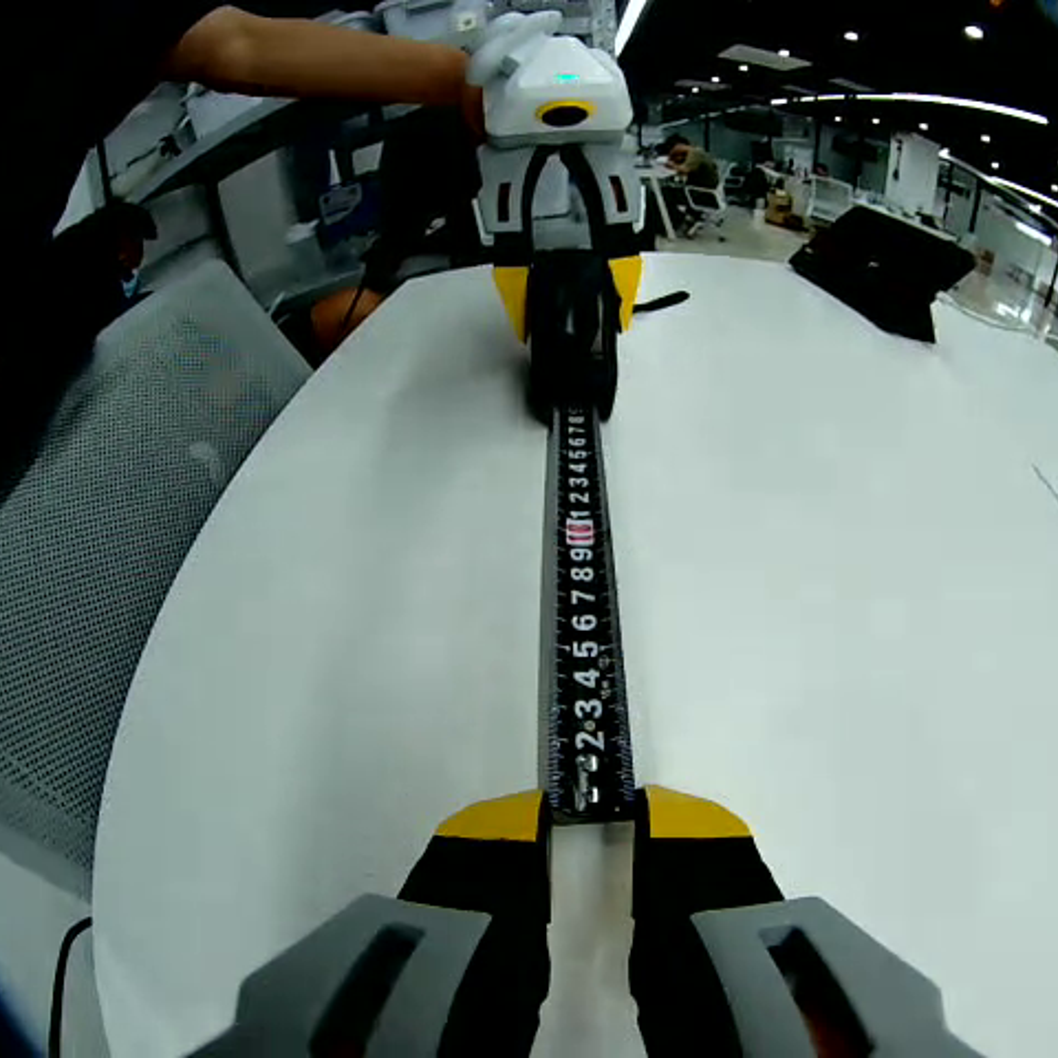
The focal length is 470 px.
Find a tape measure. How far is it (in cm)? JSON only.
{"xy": [591, 783], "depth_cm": 11.9}
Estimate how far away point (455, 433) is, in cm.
24.6
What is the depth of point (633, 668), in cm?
15.5
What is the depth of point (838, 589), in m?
0.173
